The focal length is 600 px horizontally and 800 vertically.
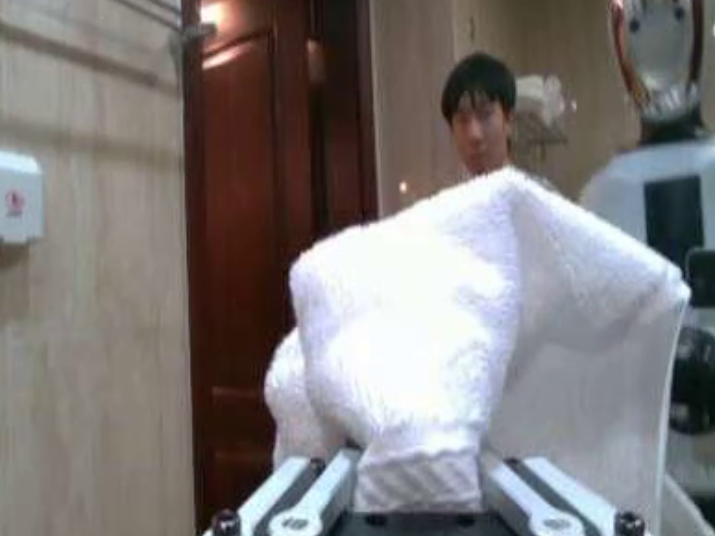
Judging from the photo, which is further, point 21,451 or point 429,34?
point 429,34

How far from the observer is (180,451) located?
3.843ft

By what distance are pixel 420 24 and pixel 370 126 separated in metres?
0.295

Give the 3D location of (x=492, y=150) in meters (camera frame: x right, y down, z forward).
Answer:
(0.349, -0.225, 1.493)

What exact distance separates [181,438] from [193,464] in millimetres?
53

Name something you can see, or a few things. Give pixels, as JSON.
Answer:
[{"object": "towel", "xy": [466, 322]}]

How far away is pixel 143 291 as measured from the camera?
1112 millimetres

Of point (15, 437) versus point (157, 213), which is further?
point (157, 213)

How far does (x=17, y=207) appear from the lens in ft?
2.878

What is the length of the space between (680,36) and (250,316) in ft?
4.869

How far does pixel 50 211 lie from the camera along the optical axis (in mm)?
967

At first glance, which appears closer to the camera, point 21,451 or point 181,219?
point 21,451

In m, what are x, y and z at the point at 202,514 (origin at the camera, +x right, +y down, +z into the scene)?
(-0.307, 0.371, 1.212)

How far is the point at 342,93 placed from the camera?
1850mm

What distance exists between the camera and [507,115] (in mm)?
1509

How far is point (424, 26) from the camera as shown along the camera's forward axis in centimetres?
185.2

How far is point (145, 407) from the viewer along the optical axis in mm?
1103

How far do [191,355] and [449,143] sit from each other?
37.58 inches
